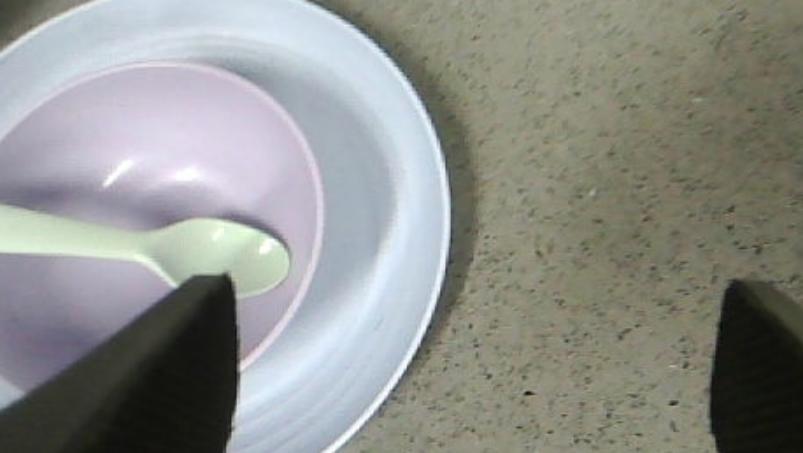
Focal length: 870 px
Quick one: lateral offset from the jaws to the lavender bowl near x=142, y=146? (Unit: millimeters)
left: 142
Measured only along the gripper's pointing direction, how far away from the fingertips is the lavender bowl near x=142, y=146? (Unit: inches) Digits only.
9.5
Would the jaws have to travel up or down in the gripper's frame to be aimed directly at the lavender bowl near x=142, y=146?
down
